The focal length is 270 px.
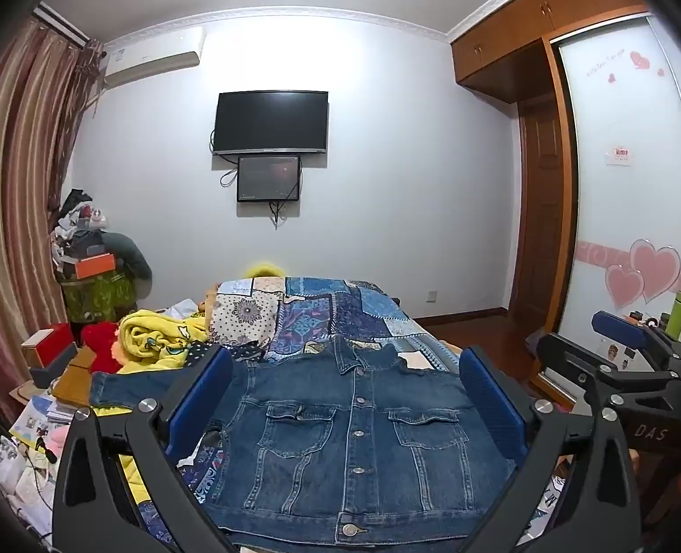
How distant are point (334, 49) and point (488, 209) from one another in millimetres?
1787

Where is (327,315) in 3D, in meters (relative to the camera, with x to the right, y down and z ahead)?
(-0.043, 0.128, 0.897)

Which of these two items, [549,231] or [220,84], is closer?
[220,84]

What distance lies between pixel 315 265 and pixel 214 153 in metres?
1.012

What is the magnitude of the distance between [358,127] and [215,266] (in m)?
1.347

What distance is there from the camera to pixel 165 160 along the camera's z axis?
4.715 feet

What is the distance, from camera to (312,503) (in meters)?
0.241

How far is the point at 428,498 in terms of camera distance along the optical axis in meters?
0.230

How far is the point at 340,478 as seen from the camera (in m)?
0.280

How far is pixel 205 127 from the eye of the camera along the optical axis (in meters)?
1.446

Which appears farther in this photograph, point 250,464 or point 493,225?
point 493,225

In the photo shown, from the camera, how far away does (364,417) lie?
1.460ft

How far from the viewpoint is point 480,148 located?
188.1 centimetres

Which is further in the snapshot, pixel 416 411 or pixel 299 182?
pixel 299 182

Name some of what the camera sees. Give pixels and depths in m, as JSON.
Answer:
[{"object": "blue patchwork bedspread", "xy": [340, 313], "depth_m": 0.910}, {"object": "black television", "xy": [269, 122], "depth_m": 1.473}, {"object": "dark blue denim jacket", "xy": [345, 436], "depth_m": 0.389}, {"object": "smaller dark screen", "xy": [268, 178], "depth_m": 1.559}, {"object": "crumpled yellow blanket", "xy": [159, 339], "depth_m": 0.595}]

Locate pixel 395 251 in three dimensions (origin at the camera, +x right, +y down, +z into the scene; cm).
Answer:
(39.7, -18.1, 193.9)

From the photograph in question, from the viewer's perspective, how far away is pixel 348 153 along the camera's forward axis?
1.693 metres

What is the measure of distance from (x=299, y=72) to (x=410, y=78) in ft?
2.758
